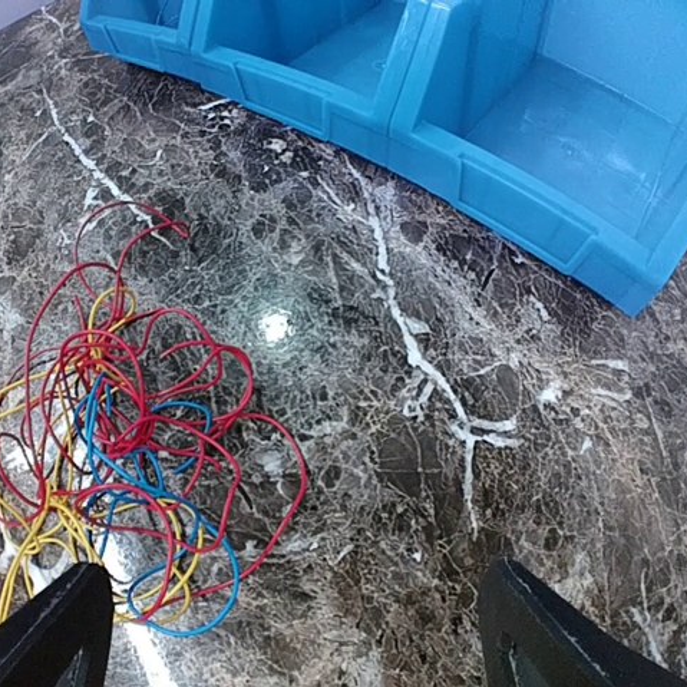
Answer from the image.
fingertips to the blue plastic bin at (575,122), forward component along the tool axis only in inches?
About 10.5 inches.
left or right for the blue plastic bin at (575,122)
Right.
The blue plastic bin at (575,122) relative to the end effector axis, up/down, as seen from the wrist camera in inches?
Up: 4.2 inches.
